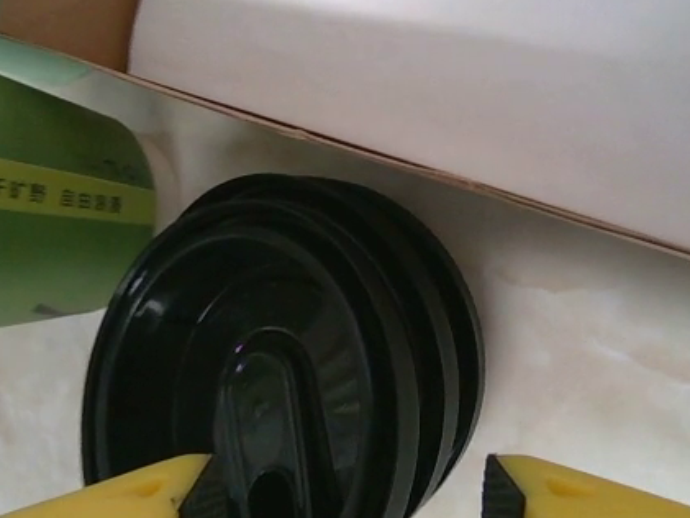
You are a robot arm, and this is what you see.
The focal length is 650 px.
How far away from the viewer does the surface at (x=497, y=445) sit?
160 millimetres
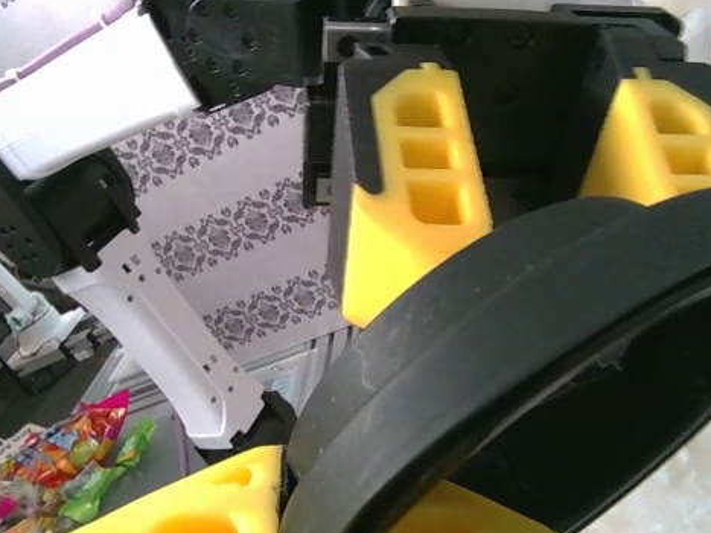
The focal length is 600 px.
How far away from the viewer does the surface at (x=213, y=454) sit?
503 millimetres
